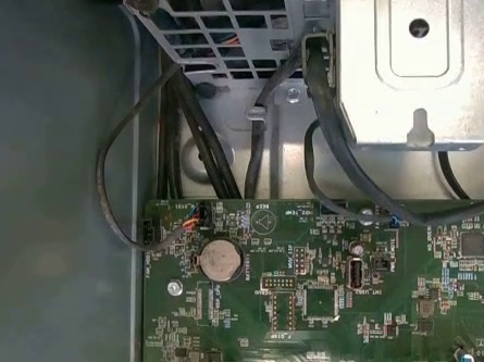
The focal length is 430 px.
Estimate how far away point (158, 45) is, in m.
0.221
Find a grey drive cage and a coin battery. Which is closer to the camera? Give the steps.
Grey drive cage: pixel (419, 48), depth ≈ 13.1 cm
Coin battery: pixel (219, 259), depth ≈ 20.8 cm
Comparison: 13.1 < 20.8
Closer: grey drive cage
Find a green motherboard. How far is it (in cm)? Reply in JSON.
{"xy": [315, 287], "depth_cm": 21.1}
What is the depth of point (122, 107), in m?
0.197
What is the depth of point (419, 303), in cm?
20.8
